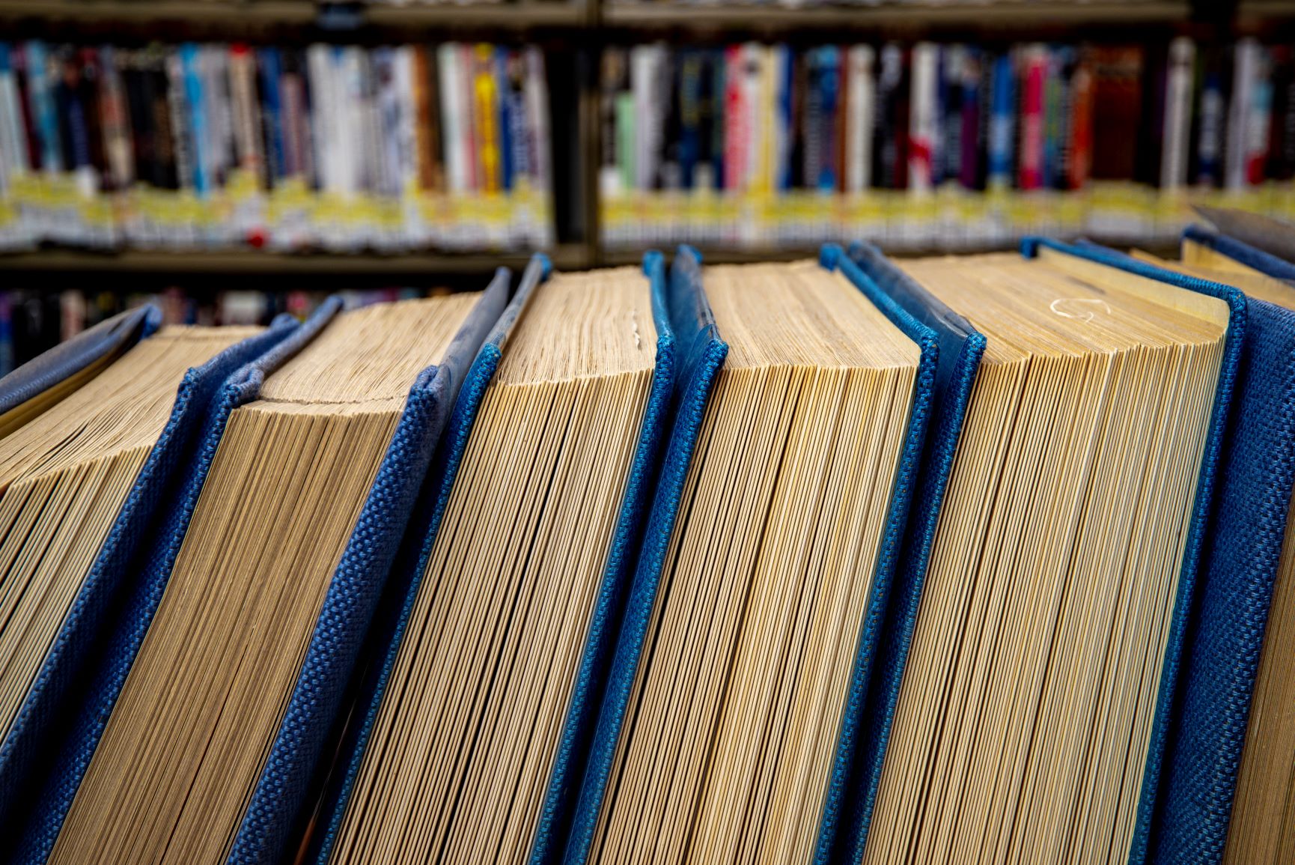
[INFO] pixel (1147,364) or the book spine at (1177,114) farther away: The book spine at (1177,114)
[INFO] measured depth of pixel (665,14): 5.8 feet
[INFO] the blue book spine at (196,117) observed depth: 5.8 feet
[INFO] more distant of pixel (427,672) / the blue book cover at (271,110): The blue book cover at (271,110)
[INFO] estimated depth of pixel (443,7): 5.8 feet
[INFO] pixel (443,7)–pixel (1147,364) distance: 4.2 feet
